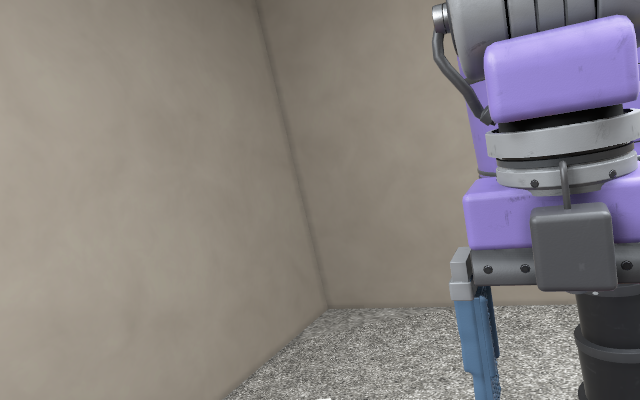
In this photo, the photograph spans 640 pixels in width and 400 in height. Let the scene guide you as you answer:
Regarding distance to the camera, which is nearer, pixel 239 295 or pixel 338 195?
pixel 239 295

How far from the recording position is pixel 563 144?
0.212 meters

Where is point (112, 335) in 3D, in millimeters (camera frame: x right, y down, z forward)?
(-825, 539, 1914)

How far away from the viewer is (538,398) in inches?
71.10

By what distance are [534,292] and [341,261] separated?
116.3cm

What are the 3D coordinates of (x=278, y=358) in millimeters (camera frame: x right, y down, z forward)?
(-232, 885, 2687)

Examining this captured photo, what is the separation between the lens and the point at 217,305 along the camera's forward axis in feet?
7.940

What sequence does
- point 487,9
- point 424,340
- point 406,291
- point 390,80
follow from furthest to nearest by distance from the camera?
point 406,291
point 390,80
point 424,340
point 487,9

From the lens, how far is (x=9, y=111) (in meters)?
1.697

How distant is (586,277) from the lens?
20.9 centimetres

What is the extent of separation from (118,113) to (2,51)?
477mm

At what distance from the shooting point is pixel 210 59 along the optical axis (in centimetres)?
262.4

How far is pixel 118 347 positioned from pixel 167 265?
409mm

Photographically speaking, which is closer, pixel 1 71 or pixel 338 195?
pixel 1 71

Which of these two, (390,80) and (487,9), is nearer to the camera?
(487,9)

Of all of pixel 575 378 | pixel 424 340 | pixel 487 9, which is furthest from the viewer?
pixel 424 340

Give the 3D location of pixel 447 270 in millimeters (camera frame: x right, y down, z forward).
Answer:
(744, 411, 2809)

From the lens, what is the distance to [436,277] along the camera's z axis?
285.2 centimetres

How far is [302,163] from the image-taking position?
3.139 m

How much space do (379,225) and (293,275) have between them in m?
0.619

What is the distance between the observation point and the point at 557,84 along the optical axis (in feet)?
0.678

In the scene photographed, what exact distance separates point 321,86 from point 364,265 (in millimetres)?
1155

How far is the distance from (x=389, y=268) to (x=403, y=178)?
581mm
